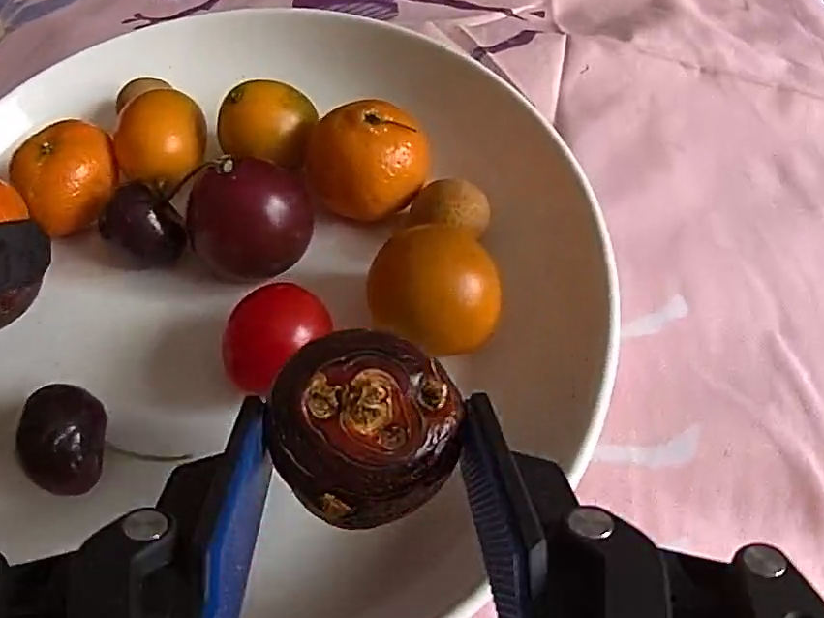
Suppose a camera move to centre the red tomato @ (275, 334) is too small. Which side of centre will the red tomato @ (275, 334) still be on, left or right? left
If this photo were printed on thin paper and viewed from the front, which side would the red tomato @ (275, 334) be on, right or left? left
